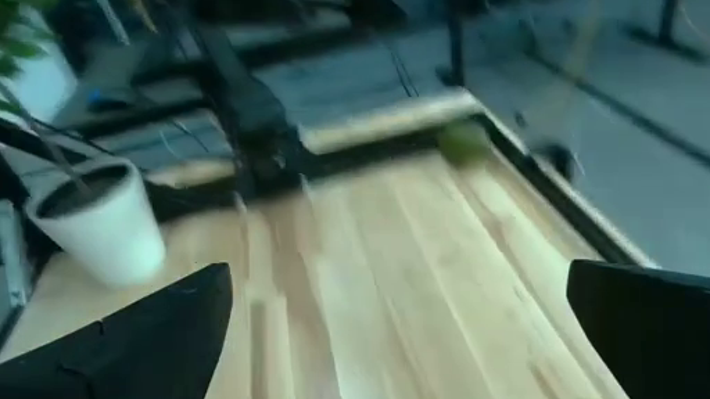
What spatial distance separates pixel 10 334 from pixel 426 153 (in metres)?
0.643

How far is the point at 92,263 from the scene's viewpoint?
0.572 metres

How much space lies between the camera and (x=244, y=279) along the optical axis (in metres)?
0.584

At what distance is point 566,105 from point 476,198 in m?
2.239

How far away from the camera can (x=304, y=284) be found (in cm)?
55.8

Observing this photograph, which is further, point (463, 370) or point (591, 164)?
point (591, 164)

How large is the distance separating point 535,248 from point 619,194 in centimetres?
160.4

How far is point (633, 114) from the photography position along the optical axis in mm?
2349

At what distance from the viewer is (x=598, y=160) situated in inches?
81.92

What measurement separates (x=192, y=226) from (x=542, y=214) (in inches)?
20.25

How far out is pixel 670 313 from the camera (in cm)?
7.6

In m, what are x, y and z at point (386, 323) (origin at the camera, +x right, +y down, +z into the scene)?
(0.034, 0.136, 0.488)

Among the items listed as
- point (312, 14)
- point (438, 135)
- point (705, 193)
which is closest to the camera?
point (312, 14)

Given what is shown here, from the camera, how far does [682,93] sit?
95.47 inches

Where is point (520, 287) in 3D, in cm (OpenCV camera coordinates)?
(18.5, 9.8, 49.5)

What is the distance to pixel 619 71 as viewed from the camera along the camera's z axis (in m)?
2.771

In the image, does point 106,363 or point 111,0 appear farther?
point 111,0

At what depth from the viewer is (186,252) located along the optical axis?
648mm

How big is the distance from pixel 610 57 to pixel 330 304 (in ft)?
10.451

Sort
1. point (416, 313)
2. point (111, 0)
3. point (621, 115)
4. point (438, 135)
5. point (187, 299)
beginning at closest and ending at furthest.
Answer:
1. point (187, 299)
2. point (416, 313)
3. point (438, 135)
4. point (621, 115)
5. point (111, 0)

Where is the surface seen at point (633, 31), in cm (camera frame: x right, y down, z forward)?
(205.5, -124.5, 325.1)

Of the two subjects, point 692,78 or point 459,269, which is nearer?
point 459,269

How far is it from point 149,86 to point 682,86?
2.779m
